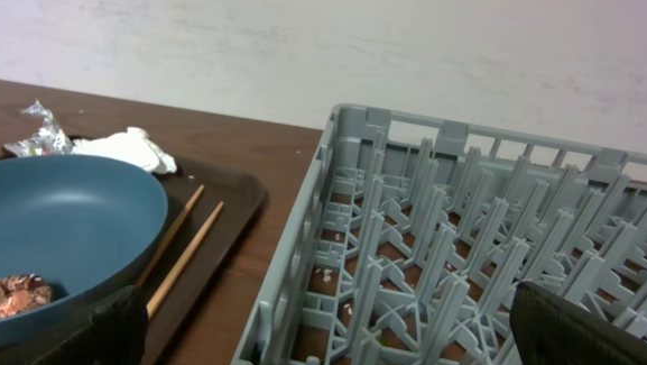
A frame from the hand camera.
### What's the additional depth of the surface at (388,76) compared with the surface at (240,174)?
4.4 inches

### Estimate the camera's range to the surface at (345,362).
10.0 inches

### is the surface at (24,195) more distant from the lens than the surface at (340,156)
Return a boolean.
false

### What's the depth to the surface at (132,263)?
10.1 inches

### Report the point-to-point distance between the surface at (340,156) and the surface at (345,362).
10.4 inches

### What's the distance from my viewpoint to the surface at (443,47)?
21.1 inches

